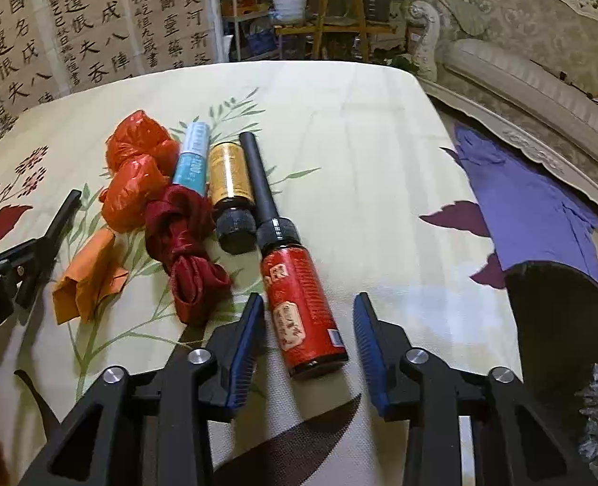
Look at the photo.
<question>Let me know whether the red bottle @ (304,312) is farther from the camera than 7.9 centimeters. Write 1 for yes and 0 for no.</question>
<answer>1</answer>
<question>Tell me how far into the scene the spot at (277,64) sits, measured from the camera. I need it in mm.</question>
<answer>Somewhere near 314 millimeters.</answer>
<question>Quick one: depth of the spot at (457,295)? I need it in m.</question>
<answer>Its depth is about 0.126 meters.</answer>
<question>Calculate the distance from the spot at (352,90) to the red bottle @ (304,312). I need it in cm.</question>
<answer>Close to 23.7 centimeters.</answer>
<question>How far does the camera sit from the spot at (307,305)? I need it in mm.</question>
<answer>Estimated at 109 millimeters.</answer>
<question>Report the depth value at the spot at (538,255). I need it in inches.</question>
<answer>The spot at (538,255) sits about 32.5 inches away.</answer>
